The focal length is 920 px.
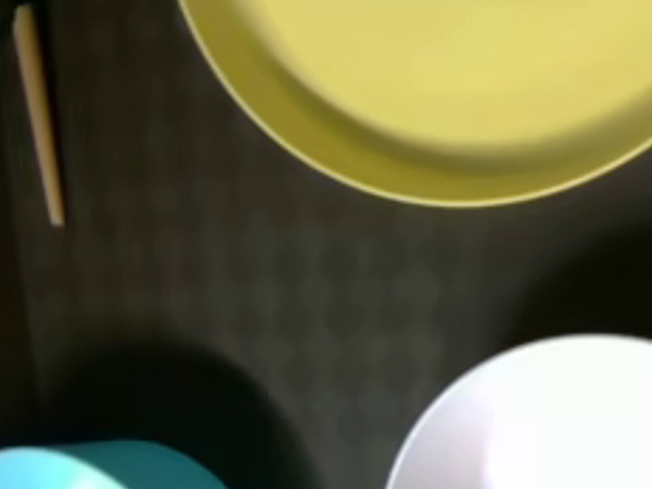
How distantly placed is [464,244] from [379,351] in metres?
0.044

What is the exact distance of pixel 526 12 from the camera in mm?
249

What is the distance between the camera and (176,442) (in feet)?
1.072

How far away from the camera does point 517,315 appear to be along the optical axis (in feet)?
0.850

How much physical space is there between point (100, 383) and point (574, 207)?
18.1 cm

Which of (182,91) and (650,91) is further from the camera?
(182,91)

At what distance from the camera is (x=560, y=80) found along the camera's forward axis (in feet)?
0.803

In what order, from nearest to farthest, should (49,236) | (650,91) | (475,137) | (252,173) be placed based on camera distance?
(650,91) → (475,137) → (252,173) → (49,236)

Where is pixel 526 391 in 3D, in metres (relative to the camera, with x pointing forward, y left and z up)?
(0.239, -0.054, -0.039)

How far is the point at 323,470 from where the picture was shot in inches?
11.73

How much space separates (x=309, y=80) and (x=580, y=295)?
0.339 feet

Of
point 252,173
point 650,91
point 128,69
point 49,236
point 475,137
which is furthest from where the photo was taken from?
point 49,236

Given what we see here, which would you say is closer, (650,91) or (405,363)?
(650,91)

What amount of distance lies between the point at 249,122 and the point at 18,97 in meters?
0.093

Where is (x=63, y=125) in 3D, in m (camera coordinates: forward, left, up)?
(0.337, 0.085, 0.039)

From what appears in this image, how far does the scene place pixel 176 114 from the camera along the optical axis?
1.026ft

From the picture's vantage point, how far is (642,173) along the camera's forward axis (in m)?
0.238

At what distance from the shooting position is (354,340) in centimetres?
28.7

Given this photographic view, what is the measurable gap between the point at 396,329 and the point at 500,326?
34 millimetres

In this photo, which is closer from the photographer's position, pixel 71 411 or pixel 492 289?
pixel 492 289

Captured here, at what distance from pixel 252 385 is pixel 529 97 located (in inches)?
5.15

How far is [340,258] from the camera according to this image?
0.287m

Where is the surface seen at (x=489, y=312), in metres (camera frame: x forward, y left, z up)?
(0.264, -0.048, -0.020)
